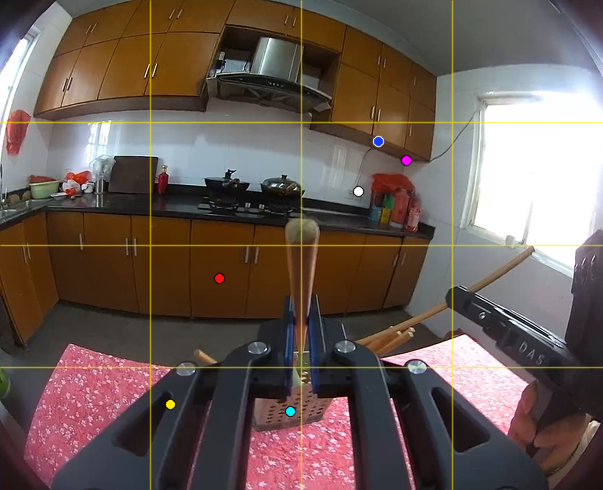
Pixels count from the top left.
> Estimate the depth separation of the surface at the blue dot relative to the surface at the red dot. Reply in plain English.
Approximately 0.4 metres.
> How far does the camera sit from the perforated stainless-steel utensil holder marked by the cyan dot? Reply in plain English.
That's 0.3 metres.
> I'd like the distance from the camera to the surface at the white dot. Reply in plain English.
2.1 metres.
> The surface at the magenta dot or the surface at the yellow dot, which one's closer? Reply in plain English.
Going with the surface at the yellow dot.
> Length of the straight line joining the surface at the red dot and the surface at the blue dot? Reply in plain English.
1.6 metres or so.
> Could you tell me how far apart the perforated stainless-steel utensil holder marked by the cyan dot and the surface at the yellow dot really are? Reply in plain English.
Around 0.3 metres.
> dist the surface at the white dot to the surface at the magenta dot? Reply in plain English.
About 0.7 metres.
